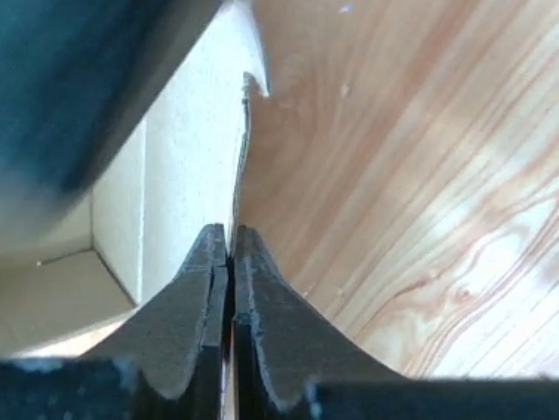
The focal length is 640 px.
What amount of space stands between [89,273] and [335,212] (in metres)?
0.155

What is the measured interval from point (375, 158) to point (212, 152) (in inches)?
2.73

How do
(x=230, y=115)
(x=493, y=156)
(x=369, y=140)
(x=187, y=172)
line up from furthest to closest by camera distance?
(x=187, y=172) > (x=230, y=115) > (x=369, y=140) > (x=493, y=156)

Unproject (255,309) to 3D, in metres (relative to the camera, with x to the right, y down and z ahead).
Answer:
(-0.004, 0.014, 0.095)

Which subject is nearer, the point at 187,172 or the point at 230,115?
the point at 230,115

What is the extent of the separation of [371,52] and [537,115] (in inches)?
2.21

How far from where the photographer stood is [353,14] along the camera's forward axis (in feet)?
0.691

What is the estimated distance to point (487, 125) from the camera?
191 mm

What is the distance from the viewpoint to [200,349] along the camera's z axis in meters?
0.080

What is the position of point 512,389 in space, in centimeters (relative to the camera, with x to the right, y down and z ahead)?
(1.2, 0.9, 3.4)

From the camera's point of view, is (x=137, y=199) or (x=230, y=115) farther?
(x=137, y=199)

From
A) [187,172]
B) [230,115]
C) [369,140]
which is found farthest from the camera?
[187,172]

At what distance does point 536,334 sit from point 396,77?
8.8 centimetres

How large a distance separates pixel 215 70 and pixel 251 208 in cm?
5.6

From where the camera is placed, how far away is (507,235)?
19.4cm

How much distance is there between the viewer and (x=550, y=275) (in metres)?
0.189

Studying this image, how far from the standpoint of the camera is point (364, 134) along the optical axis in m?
0.218

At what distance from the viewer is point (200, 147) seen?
0.258 meters

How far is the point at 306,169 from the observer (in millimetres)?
237

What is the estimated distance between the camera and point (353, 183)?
0.738 feet

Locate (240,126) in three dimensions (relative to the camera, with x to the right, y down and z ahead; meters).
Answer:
(-0.015, -0.032, 0.241)

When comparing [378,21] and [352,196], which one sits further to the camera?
[352,196]
